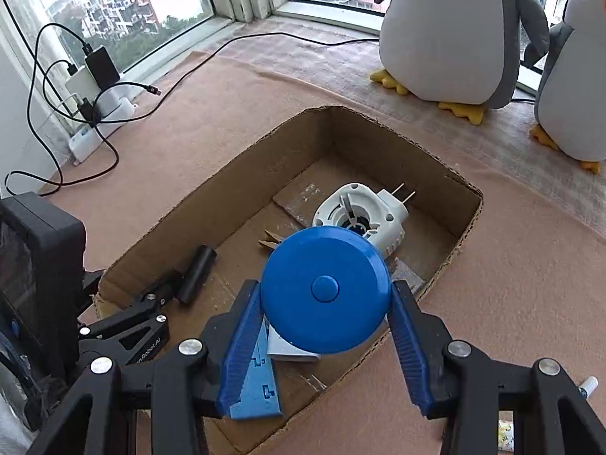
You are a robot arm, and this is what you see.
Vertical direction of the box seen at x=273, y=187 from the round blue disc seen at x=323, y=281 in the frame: up
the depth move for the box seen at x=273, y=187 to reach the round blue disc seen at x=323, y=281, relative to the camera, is closer
